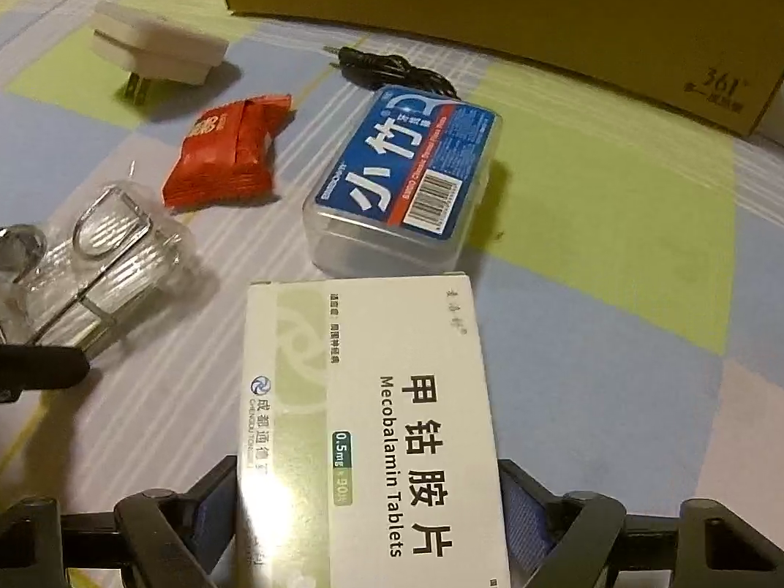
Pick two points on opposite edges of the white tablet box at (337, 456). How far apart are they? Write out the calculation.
Actual size ≈ 5.8 cm
Edge pixels: (240, 462), (496, 448)
Size in pixels = sqrt((496 - 240)^2 + (462 - 448)^2) = 256 px
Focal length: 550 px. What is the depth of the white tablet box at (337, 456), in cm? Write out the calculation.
Depth = focal length * actual size / size in pixels = 550 * 5.8 / 256 = 12.5 cm
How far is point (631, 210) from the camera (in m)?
0.211
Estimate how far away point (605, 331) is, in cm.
18.4
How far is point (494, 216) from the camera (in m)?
0.210
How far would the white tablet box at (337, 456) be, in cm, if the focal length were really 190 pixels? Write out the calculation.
Depth = focal length * actual size / size in pixels = 190 * 5.8 / 256 = 4.3 cm
